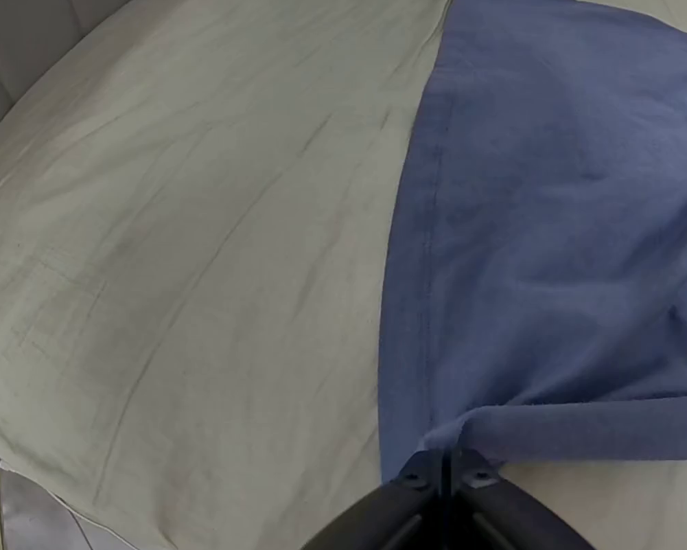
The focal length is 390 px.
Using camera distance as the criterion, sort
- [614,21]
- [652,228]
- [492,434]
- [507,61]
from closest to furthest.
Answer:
[492,434], [652,228], [507,61], [614,21]

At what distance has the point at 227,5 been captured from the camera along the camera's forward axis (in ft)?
1.236

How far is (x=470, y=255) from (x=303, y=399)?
0.094 metres

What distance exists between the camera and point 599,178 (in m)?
0.180

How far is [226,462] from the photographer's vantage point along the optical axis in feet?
0.450

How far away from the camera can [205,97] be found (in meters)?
0.265

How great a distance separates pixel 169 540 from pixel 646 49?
0.506 metres

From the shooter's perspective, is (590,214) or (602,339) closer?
(602,339)

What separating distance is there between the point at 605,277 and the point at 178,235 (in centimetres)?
21.2

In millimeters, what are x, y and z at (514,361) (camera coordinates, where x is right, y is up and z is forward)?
(67, -35, 141)

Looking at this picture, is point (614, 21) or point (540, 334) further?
point (614, 21)

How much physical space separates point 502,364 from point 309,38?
11.60 inches

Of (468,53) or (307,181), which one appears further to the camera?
(468,53)

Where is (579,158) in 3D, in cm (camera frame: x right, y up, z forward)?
(13.1, 7.0, 18.9)

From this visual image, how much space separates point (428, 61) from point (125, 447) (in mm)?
292

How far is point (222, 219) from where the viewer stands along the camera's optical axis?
196 mm

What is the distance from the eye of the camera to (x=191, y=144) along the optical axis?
236mm

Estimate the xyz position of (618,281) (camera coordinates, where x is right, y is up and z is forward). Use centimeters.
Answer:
(12.5, -0.2, 14.9)

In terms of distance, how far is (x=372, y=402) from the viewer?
14.2cm

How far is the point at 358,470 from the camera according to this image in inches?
5.13

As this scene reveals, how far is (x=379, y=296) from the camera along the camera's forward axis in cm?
16.2

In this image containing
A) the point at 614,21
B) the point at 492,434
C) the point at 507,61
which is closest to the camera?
the point at 492,434

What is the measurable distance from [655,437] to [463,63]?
10.39 inches
